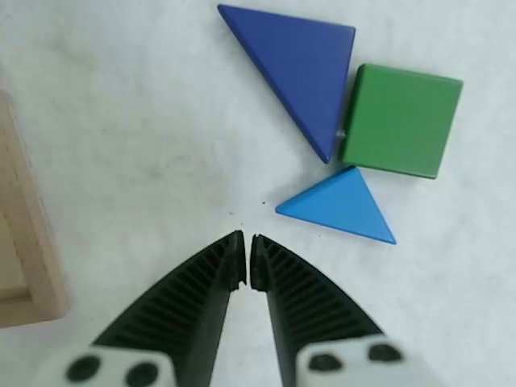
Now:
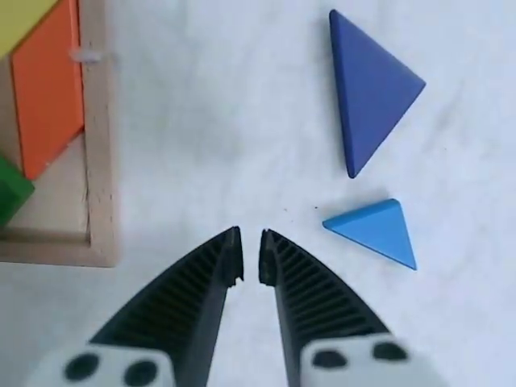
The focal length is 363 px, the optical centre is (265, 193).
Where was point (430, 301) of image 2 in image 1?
[425, 276]
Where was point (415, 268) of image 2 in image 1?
[394, 242]
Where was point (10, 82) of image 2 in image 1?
out of view
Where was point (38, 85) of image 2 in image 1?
out of view
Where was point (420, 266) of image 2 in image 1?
[400, 239]
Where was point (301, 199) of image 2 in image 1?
[245, 194]
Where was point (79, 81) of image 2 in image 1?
out of view
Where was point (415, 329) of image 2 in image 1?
[417, 311]
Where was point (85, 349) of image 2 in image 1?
on the gripper
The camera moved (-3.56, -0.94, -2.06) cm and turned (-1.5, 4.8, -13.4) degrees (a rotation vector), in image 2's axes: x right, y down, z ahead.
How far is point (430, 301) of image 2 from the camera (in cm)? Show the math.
Match in image 1: (425, 276)
Lens distortion: small
Without the rotation = (425, 276) rotated by (1.5, -4.8, 13.4) degrees = (368, 294)
Shift in x = 368 − 430 = -62 px
Pixels from centre = 368 − 265 = 103 px
Depth = (focal length × move right − pixels from centre × move ahead) / shift = (363 × (-3.56) − 103 × (-2.06)) / (-62) = (-1292.28 − (-212.18)) / (-62) = -1080.1 / (-62) = 17.4 cm
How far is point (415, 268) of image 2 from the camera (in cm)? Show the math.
Match in image 1: (394, 242)
Lens distortion: small
Without the rotation = (394, 242) rotated by (1.5, -4.8, 13.4) degrees = (347, 256)
Shift in x = 347 − 415 = -68 px
Pixels from centre = 347 − 265 = 82 px
Depth = (focal length × move right − pixels from centre × move ahead) / shift = (363 × (-3.56) − 82 × (-2.06)) / (-68) = (-1292.28 − (-168.92)) / (-68) = -1123.36 / (-68) = 16.5 cm
